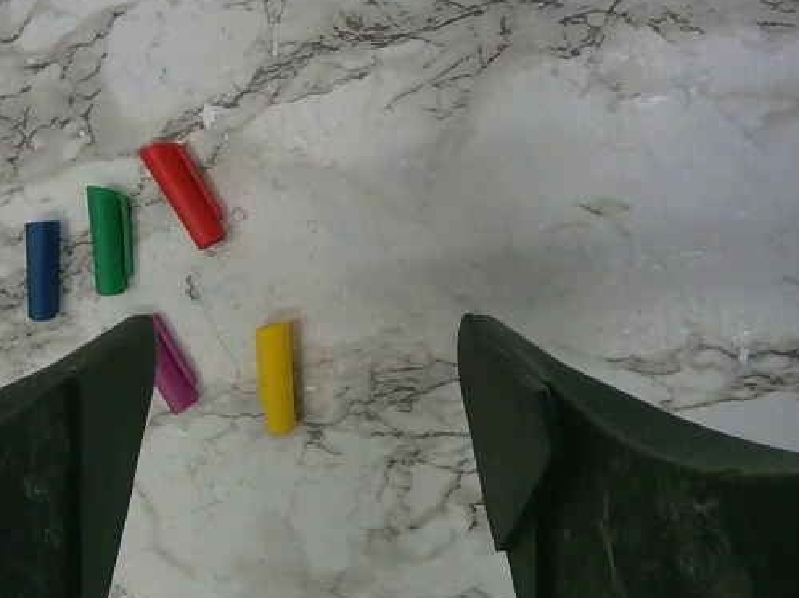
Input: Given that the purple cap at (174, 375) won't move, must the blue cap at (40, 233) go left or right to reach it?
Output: right
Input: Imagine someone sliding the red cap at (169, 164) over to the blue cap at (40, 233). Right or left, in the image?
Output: left
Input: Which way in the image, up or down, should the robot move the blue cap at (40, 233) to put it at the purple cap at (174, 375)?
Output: down
